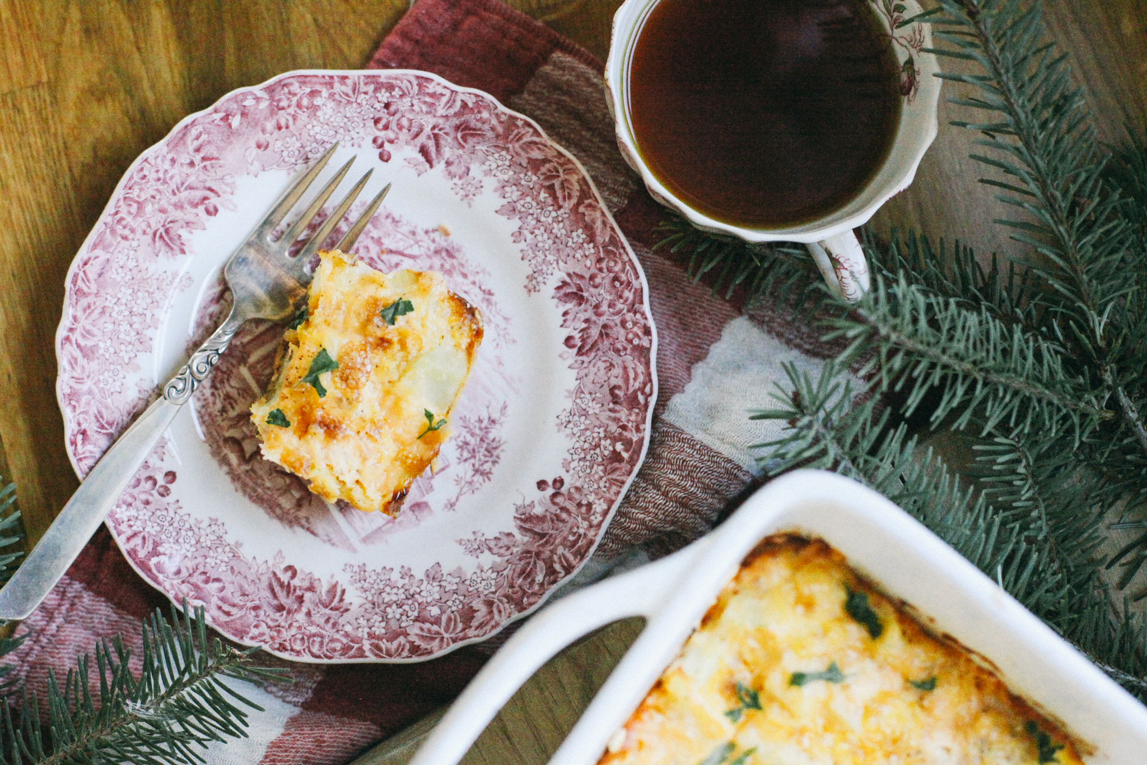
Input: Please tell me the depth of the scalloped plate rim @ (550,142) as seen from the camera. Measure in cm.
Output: 39.7 centimetres
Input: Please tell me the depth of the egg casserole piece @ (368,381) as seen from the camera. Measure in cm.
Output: 38.0 centimetres
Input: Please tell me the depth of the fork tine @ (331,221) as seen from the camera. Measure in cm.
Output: 39.6 centimetres
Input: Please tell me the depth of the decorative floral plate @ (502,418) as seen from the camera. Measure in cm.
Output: 40.7 centimetres
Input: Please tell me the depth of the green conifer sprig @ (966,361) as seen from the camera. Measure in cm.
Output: 30.9 centimetres
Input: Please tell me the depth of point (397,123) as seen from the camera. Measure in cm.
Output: 40.0 centimetres
